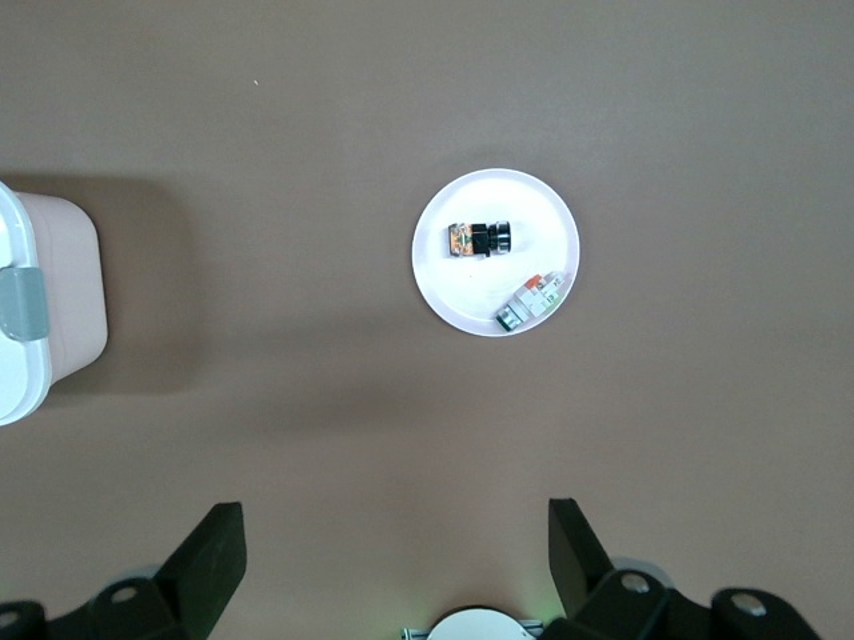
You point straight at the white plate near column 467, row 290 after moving 5.8 centimeters to the right and 4.6 centimeters up.
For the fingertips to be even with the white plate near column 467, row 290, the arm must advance 43.8 centimeters.
